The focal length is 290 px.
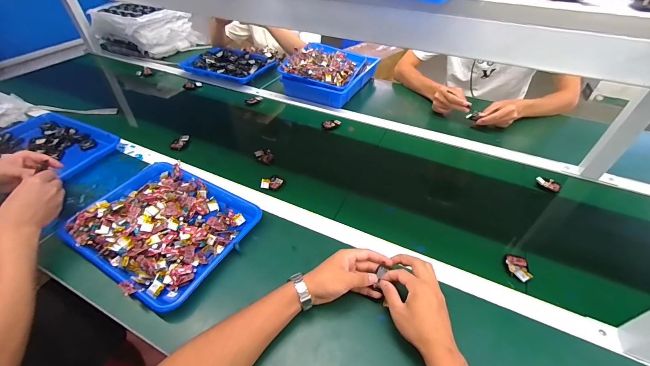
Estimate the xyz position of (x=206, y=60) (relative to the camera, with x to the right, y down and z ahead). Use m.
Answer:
(-0.451, -0.466, 1.093)

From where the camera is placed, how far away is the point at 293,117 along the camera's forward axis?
101.2 cm

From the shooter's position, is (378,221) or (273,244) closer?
(273,244)

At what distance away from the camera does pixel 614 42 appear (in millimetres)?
262

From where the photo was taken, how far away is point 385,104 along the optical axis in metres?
1.013

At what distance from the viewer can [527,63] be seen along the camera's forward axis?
30.8cm

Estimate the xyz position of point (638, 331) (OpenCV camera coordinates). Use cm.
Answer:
(44.4, 21.0, 40.7)

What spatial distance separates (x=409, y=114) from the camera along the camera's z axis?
959 mm

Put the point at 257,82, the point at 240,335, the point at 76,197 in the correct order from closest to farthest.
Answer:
the point at 240,335
the point at 76,197
the point at 257,82

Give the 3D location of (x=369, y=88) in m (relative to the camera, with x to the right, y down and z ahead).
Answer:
(0.167, -0.356, 1.083)

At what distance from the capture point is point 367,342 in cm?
43.0

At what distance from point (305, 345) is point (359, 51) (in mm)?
2418

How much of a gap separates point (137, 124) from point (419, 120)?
131.2 cm

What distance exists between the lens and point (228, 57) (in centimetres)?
114.2

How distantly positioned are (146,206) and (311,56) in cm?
74.1

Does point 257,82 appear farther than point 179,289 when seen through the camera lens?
Yes

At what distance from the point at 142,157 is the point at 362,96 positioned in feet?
2.397

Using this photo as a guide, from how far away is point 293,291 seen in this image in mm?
433

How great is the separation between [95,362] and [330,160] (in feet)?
3.326

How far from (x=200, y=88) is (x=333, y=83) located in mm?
488

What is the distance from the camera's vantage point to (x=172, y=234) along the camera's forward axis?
553 mm

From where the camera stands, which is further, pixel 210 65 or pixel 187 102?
pixel 187 102

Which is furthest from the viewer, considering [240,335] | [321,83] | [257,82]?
[257,82]
